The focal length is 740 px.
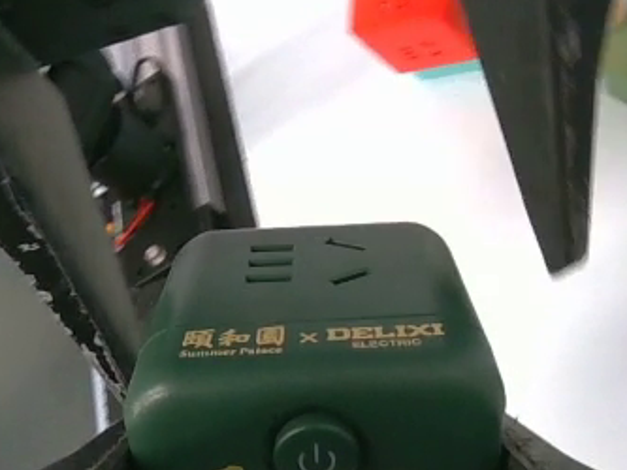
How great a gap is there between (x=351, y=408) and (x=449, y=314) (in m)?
0.024

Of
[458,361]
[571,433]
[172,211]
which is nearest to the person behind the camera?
[458,361]

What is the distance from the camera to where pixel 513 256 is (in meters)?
0.404

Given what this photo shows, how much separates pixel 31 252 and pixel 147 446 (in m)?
0.065

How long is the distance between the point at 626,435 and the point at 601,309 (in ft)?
0.211

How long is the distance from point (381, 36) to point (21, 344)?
0.424 metres

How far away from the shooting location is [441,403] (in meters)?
0.104

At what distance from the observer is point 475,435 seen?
0.106 meters

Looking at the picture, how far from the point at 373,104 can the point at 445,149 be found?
0.234ft

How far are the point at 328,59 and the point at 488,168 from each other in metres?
0.170

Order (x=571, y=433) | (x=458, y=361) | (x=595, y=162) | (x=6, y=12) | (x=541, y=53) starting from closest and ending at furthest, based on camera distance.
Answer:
(x=458, y=361) < (x=541, y=53) < (x=6, y=12) < (x=571, y=433) < (x=595, y=162)

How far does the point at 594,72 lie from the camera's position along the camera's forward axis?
145 millimetres

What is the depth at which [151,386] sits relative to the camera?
10.7 centimetres

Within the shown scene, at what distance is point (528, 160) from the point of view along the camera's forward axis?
159 mm

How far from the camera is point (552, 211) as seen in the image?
0.160 meters

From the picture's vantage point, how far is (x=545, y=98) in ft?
0.483

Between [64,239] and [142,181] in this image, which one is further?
[142,181]

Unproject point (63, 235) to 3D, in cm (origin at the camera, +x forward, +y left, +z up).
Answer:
(16.3, 5.5, 0.0)

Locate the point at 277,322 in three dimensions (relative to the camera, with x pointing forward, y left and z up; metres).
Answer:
(0.117, 0.006, -0.014)

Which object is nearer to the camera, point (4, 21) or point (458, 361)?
point (458, 361)

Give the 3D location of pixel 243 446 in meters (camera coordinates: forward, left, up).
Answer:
(0.106, 0.010, -0.031)

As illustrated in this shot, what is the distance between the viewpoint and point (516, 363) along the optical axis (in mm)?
377

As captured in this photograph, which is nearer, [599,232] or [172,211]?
[599,232]
